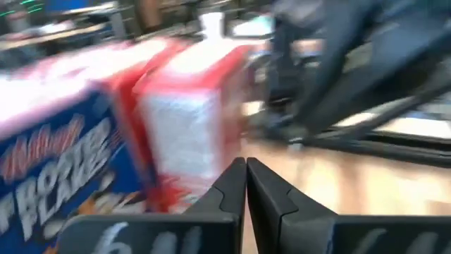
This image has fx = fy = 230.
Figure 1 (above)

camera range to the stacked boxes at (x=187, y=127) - 4.7 inches
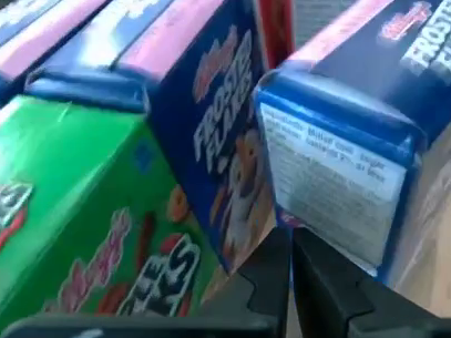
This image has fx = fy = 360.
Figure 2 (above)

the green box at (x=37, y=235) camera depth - 2.6 inches
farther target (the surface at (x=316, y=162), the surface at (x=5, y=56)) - the surface at (x=5, y=56)
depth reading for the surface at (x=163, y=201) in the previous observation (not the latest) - 6.3 inches
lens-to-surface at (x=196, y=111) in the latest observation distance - 4.0 inches
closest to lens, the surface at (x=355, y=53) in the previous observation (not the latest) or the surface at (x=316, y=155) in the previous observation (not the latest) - the surface at (x=355, y=53) in the previous observation (not the latest)
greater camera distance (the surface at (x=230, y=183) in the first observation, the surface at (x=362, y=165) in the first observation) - the surface at (x=362, y=165) in the first observation
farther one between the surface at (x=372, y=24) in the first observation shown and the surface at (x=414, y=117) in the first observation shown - the surface at (x=414, y=117) in the first observation shown
